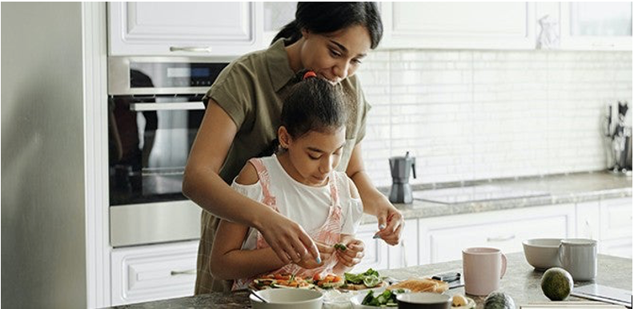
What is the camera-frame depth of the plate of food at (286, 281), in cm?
212.3
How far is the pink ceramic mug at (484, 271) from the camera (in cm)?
215.6
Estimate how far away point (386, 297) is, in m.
1.91
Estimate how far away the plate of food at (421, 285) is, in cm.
206.4
